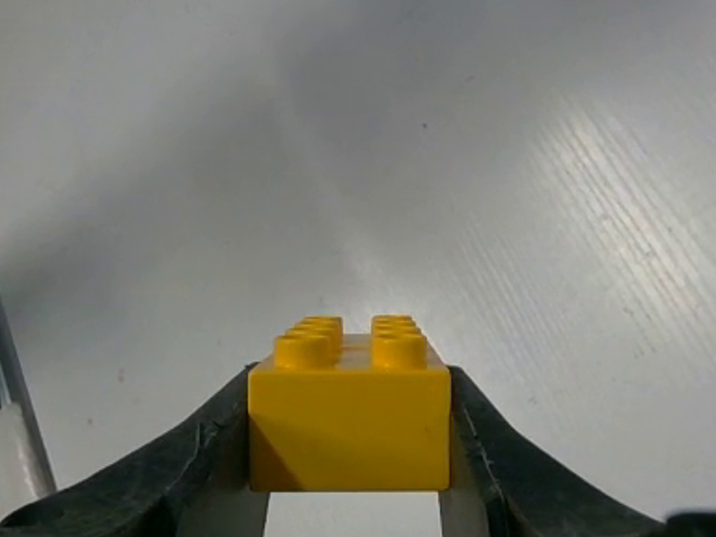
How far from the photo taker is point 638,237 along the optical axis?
365mm

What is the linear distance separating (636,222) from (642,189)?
0.058 ft

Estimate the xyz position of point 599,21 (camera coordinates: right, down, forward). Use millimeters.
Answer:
(132, -135, 399)

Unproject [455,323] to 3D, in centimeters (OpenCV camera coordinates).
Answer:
(5.4, 3.0, 40.1)

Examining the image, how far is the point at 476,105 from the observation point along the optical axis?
42.2 cm

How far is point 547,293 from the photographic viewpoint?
381 millimetres

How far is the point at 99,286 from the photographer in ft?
1.734

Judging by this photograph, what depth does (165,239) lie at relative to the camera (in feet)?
1.671

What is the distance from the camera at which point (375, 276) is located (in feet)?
1.407

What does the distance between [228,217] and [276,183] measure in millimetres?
41

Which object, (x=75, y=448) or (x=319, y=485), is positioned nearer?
(x=319, y=485)

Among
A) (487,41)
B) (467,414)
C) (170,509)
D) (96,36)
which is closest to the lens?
(170,509)

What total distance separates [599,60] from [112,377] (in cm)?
37.0

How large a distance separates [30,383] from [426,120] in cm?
34.6

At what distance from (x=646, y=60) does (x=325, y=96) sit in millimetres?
194

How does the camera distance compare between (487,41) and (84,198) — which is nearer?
(487,41)

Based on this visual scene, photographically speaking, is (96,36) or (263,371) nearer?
(263,371)

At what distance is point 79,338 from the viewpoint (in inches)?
20.77

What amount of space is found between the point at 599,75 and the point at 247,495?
0.344m

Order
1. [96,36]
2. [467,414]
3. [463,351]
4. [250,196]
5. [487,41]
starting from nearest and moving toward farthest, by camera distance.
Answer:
[467,414] → [463,351] → [487,41] → [250,196] → [96,36]

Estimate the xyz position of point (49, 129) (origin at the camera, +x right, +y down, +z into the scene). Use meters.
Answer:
(-0.244, -0.109, 0.588)

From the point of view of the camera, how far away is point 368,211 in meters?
0.440

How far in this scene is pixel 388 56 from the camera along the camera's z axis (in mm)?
456
